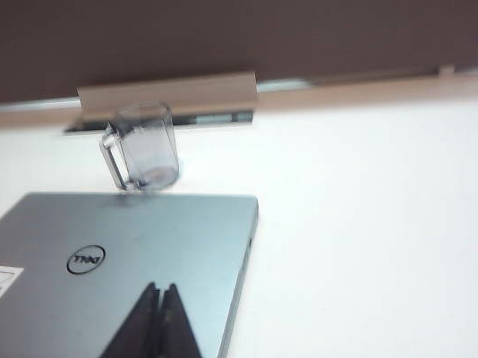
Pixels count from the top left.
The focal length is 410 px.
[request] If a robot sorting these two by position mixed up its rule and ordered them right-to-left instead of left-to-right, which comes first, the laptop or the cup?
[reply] The cup.
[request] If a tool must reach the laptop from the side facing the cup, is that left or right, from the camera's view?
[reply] Right.
